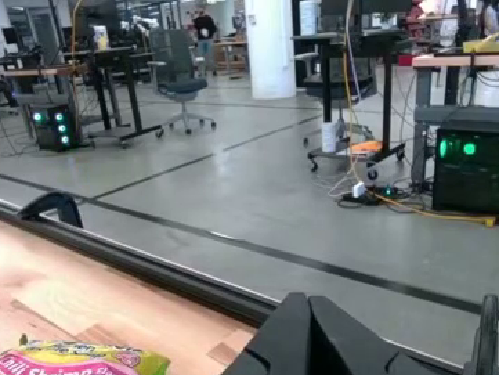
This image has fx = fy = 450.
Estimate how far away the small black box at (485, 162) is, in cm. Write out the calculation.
True size ≈ 51.0 cm
Opposite edges: (482, 212), (489, 124)
Size in the image = √((489 - 482)² + (212 - 124)²) = 88 px
Depth = focal length × true size / size in the image = 450 × 51.0 / 88 = 260.8 cm
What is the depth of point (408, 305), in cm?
193.2
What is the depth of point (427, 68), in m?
2.809
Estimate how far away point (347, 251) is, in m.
2.430
